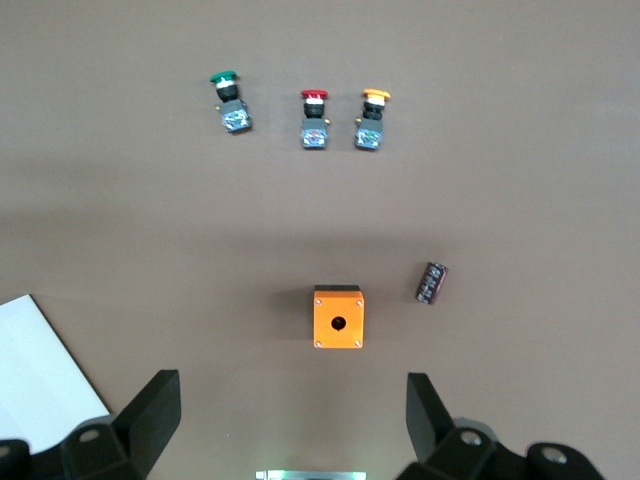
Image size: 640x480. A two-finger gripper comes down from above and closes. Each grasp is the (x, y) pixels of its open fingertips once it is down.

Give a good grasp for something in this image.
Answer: [[296, 120], [335, 120]]

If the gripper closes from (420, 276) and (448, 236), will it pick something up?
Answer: No

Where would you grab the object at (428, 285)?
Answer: [[422, 305], [446, 259]]

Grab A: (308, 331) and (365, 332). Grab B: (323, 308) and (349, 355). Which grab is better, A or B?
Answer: A

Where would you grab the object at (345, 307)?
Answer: [[307, 315], [366, 315]]

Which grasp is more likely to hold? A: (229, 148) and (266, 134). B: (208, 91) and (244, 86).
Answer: B

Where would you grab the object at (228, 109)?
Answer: [[214, 109], [251, 97]]

